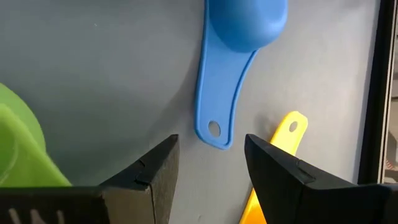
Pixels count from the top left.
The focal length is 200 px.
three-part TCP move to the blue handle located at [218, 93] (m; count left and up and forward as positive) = (-0.003, 0.018, 0.038)
